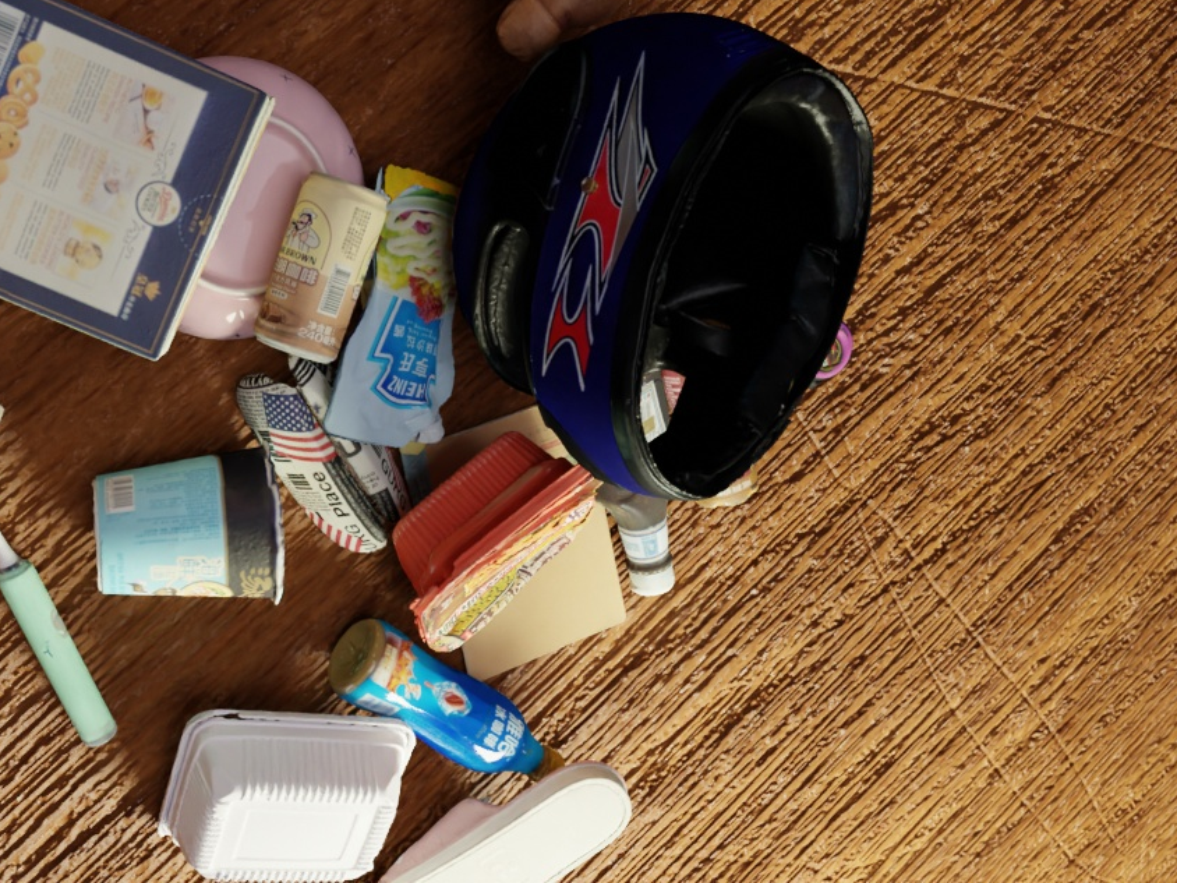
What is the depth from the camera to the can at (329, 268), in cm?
83.6
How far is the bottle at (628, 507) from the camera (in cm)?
102.0
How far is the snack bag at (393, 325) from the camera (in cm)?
89.6
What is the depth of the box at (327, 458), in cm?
91.2
